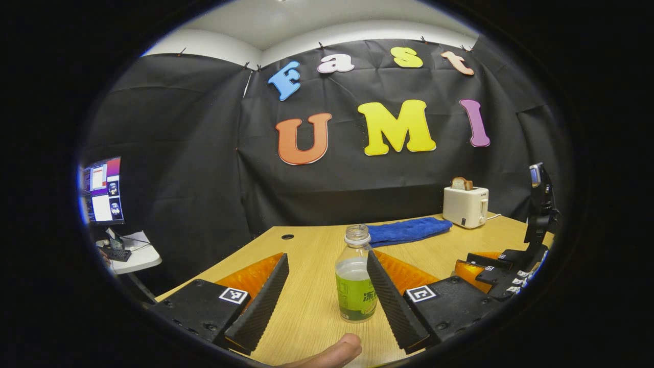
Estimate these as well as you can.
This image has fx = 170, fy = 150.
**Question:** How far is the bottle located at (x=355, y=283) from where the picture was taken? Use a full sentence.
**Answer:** Relative to the camera, the bottle located at (x=355, y=283) sits at a depth of 15.6 cm.

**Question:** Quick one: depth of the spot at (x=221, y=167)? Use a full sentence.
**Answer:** Looking through the camera, the spot at (x=221, y=167) is about 67.8 cm away.

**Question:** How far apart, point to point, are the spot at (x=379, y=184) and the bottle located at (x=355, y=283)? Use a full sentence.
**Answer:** A straight line from the spot at (x=379, y=184) to the bottle located at (x=355, y=283) would be 55.1 cm long.

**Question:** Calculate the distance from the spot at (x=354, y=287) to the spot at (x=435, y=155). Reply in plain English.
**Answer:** Straight-line distance, the spot at (x=354, y=287) to the spot at (x=435, y=155): 68.7 cm.

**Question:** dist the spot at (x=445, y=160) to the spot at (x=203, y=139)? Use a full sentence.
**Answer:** distance from the spot at (x=445, y=160) to the spot at (x=203, y=139) is roughly 113.0 cm

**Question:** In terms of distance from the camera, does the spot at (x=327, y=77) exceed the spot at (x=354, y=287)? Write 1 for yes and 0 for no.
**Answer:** 1

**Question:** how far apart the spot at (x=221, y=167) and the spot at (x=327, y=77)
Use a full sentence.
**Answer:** The spot at (x=221, y=167) and the spot at (x=327, y=77) sit about 77.6 cm from each other.

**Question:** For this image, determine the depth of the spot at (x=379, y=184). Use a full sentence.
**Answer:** The spot at (x=379, y=184) is at a depth of 65.4 cm.

